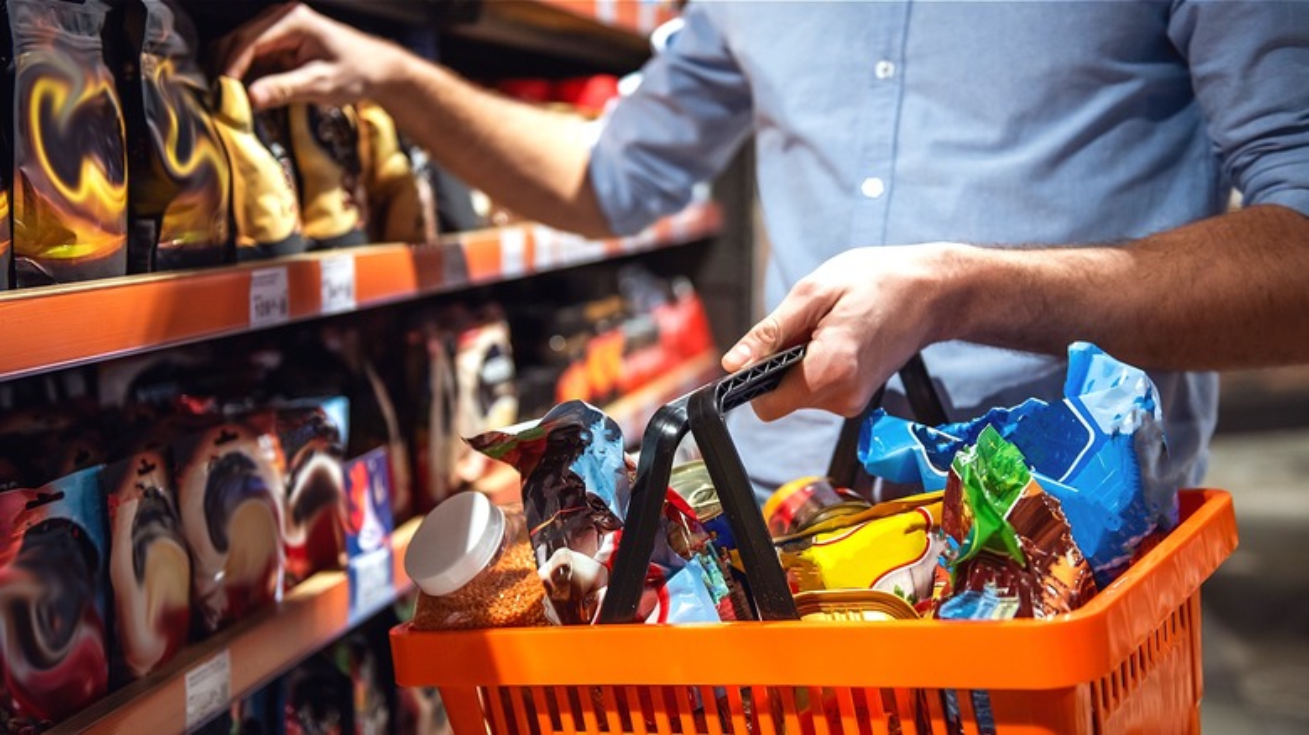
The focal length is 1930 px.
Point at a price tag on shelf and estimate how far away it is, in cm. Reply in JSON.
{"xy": [208, 688], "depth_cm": 147.2}
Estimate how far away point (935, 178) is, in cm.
154.0
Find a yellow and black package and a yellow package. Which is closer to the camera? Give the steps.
Yellow and black package: at (255, 182), depth ≈ 159.6 cm
Yellow package: at (871, 551), depth ≈ 117.5 cm
Compare the depths: 117.5 < 159.6
Closer to the camera: yellow package
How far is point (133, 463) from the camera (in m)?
1.45
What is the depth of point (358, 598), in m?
1.73
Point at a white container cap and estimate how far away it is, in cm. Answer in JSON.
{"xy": [453, 542], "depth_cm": 118.8}
